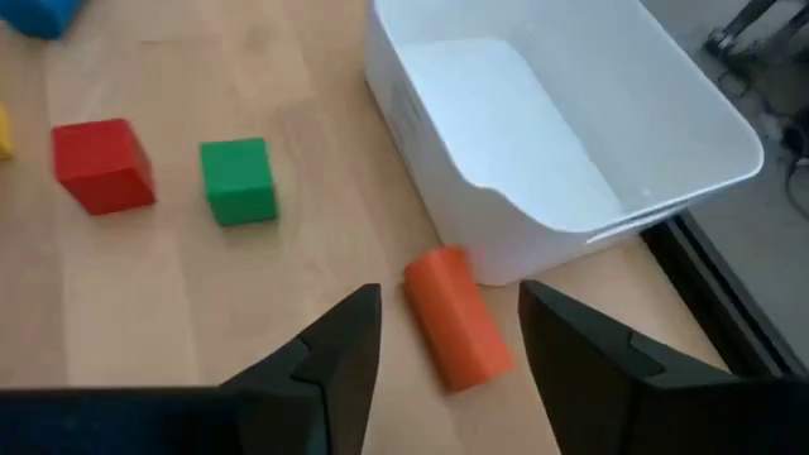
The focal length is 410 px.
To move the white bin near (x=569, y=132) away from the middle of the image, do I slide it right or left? Right
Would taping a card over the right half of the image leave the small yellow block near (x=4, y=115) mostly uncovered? Yes
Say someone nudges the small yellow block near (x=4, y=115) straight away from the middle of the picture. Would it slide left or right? Left
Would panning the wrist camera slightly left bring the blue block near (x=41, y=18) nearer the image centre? Yes
